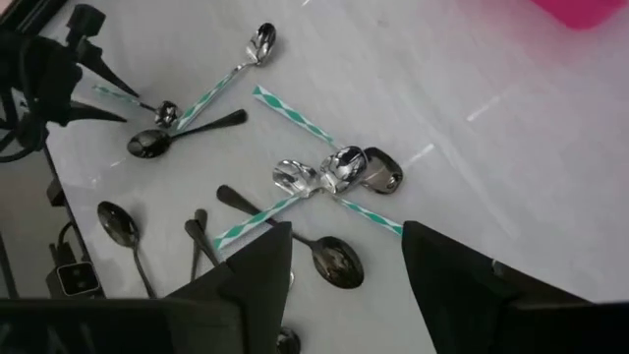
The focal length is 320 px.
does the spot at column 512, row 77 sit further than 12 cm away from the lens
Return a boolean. True
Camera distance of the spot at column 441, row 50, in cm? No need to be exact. 32 cm
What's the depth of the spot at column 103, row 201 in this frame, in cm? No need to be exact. 45 cm
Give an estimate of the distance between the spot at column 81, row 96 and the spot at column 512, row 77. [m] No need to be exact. 0.58 m
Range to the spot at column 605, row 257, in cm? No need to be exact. 26 cm
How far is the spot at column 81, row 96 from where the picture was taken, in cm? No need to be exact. 49 cm
